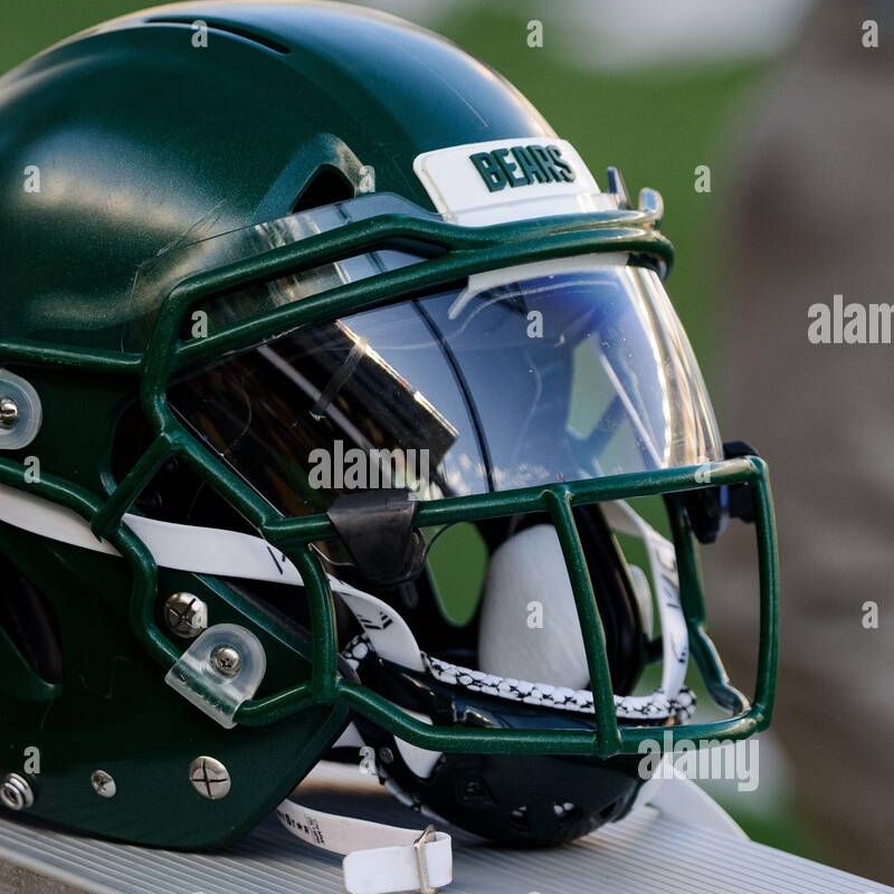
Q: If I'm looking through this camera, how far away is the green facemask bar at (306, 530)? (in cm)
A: 86.4 centimeters
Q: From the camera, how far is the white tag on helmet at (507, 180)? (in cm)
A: 89.8 centimeters
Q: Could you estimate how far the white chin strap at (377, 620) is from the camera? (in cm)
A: 90.9 centimeters
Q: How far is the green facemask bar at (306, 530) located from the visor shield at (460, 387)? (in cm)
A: 7.1 centimeters
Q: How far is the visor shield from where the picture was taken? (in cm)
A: 88.6 centimeters
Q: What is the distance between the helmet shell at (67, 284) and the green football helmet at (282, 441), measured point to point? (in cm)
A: 8.9 centimeters
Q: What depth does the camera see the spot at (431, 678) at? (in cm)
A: 91.2 centimeters
